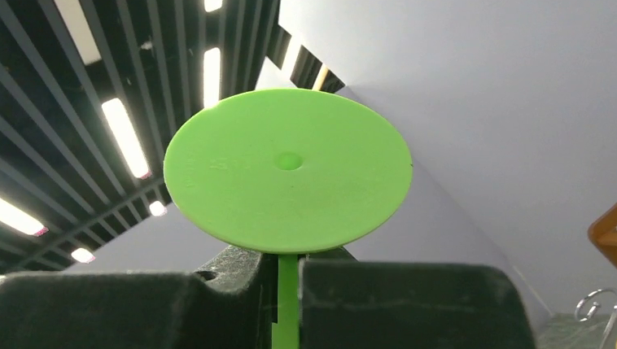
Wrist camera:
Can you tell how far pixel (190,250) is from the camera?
~0.87 metres
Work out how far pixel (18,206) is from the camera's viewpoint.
~2.46 metres
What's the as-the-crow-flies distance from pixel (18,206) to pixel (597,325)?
~3.17 metres
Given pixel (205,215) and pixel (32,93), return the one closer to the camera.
pixel (205,215)
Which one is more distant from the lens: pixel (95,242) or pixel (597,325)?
pixel (95,242)
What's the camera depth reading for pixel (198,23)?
~2.17 metres
